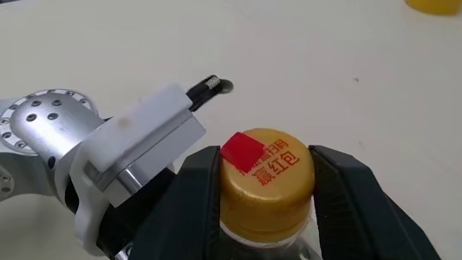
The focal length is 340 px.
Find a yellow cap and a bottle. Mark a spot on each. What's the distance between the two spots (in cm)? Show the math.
Yellow cap: at (265, 201), depth ≈ 8.7 cm
Bottle: at (281, 223), depth ≈ 9.1 cm
Gap across the image ≈ 0.8 cm
Depth gap = 9.1 - 8.7 = 0.4 cm
Total distance = √(gap across the image² + depth gap²) = √(0.8² + 0.4²) = 0.9 cm
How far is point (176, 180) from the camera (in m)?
0.077
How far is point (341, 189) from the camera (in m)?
0.074
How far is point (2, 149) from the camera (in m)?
0.192
